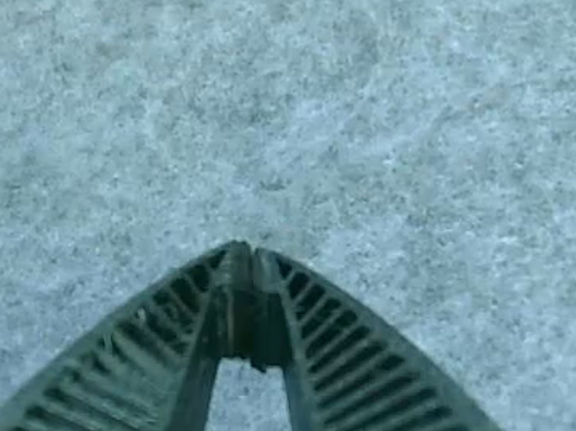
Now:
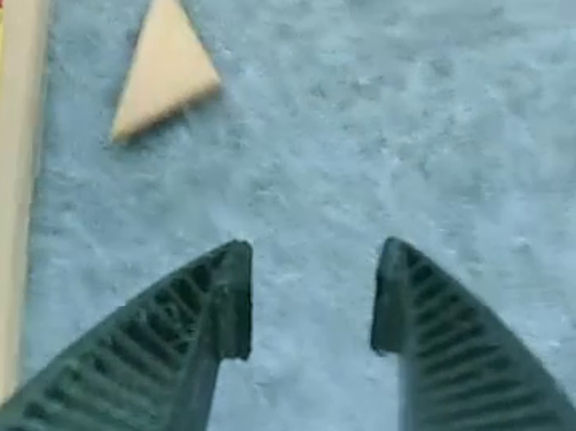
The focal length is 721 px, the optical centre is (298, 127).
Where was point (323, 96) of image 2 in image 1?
[71, 70]
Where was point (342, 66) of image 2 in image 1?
[86, 33]
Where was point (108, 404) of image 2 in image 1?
on the gripper
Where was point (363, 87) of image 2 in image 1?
[111, 47]
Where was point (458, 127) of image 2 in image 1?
[225, 52]
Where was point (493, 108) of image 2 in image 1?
[258, 21]
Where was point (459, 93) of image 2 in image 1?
[217, 19]
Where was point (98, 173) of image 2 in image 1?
out of view
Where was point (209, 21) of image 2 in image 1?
out of view
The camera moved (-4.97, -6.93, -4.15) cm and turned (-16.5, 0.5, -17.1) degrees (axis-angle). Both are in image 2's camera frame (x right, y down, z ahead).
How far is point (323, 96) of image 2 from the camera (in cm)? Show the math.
In image 1: (71, 70)
Lens distortion: small
Without the rotation = (71, 70) rotated by (16.5, -0.5, 17.1) degrees = (107, -221)
Parallax in y = -221 - 96 = -317 px
Pixels from centre = -221 - 127 = -348 px
Depth = (focal length * move down - pixels from centre * move ahead) / parallax = (721 * (-6.93) - (-348) * (-4.15)) / (-317) = (-4996.53 - 1444.2) / (-317) = -6440.73 / (-317) = 20.3 cm
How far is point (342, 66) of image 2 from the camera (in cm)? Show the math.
In image 1: (86, 33)
Lens distortion: small
Without the rotation = (86, 33) rotated by (16.5, -0.5, 17.1) degrees = (132, -258)
Parallax in y = -258 - 66 = -324 px
Pixels from centre = -258 - 127 = -385 px
Depth = (focal length * move down - pixels from centre * move ahead) / parallax = (721 * (-6.93) - (-385) * (-4.15)) / (-324) = (-4996.53 - 1597.75) / (-324) = -6594.28 / (-324) = 20.4 cm
